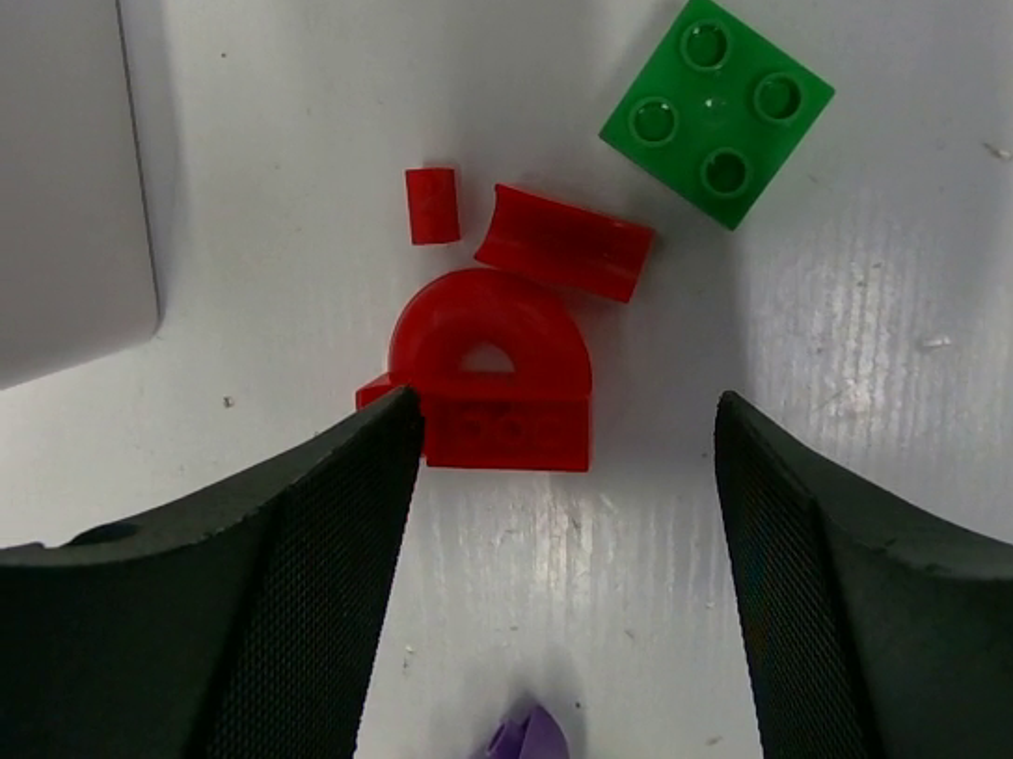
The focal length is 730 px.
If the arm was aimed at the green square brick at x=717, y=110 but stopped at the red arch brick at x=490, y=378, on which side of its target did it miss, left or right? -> left
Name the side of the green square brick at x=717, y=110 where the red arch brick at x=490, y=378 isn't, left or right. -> right
